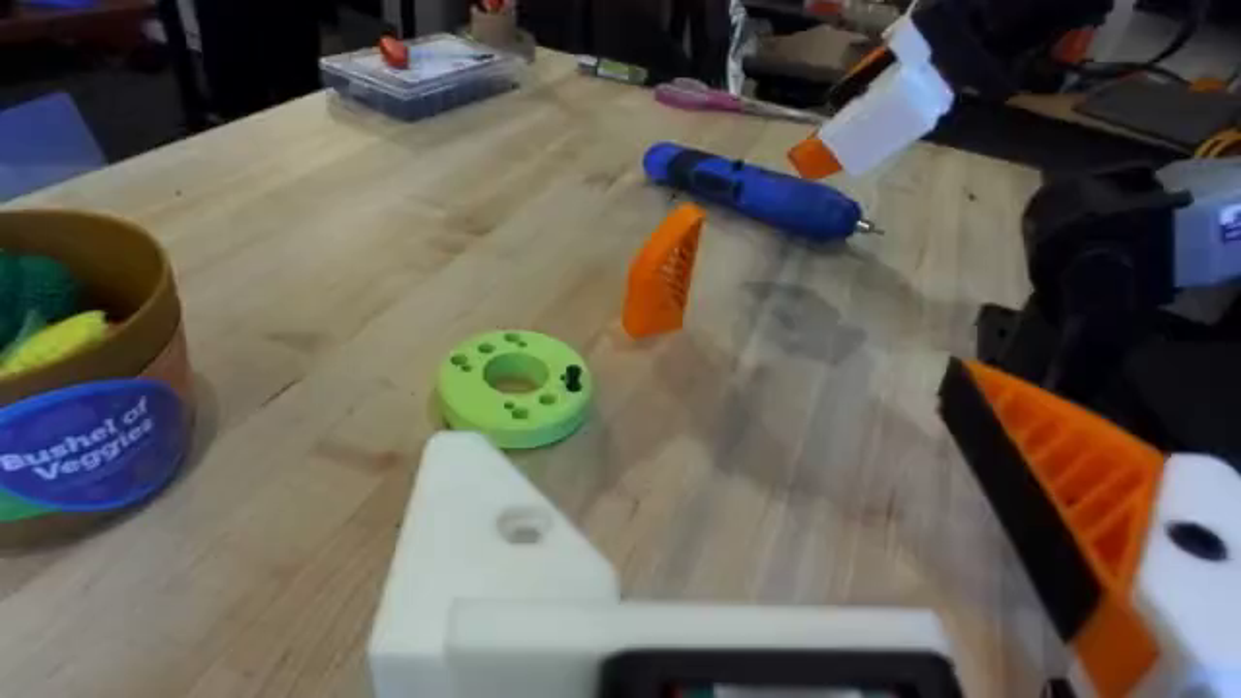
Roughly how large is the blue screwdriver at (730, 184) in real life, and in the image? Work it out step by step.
Physical size ≈ 22.8 cm
Edges: (644, 155), (874, 232)
Size in pixels = √((874 − 644)² + (232 − 155)²) = 243 px
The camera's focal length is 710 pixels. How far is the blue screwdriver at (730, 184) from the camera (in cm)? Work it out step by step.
Distance = focal length × physical size ÷ size in pixels = 710 × 22.8 ÷ 243 = 66.6 cm
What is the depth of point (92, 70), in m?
2.881
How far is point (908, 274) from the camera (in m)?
0.604
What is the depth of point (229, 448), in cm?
36.5
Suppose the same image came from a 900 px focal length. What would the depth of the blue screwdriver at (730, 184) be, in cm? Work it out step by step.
Distance = focal length × physical size ÷ size in pixels = 900 × 22.8 ÷ 243 = 84.4 cm
